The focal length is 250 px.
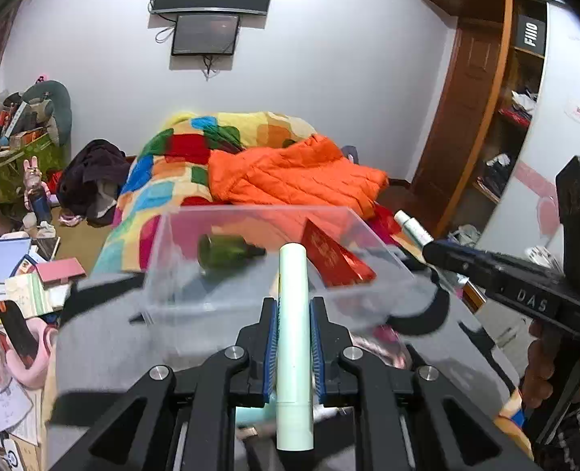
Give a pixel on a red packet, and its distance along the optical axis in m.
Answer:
(335, 259), 0.297 m

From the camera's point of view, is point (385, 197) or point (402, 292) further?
point (385, 197)

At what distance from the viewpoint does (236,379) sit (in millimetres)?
68

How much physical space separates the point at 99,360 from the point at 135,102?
1697 mm

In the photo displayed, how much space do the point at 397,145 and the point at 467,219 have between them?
3.601ft

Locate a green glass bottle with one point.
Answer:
[224, 251]

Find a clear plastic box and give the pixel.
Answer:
[182, 301]

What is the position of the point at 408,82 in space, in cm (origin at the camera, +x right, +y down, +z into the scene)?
(104.8, -137.9, 173.1)

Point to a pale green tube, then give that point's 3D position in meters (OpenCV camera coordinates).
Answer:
(294, 346), at (0.002, 0.050, 0.104)

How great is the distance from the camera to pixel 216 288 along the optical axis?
0.927 feet

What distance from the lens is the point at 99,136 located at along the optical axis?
124.6cm

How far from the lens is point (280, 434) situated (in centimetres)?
7.9

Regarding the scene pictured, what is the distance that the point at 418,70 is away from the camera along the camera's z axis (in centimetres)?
165.9

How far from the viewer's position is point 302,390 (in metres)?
0.090

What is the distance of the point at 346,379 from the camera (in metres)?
0.069

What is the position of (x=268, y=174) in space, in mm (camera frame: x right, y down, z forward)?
(-55, -155, 618)

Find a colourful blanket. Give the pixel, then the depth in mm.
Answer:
[166,176], 660 mm

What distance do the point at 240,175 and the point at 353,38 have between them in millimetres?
1646

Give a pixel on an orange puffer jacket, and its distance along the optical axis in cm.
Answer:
(295, 176), 63.4 cm

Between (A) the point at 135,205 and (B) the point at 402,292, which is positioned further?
(A) the point at 135,205

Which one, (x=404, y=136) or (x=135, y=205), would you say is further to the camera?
(x=404, y=136)

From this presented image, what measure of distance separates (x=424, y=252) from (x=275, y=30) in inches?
69.44

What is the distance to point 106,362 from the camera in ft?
0.542
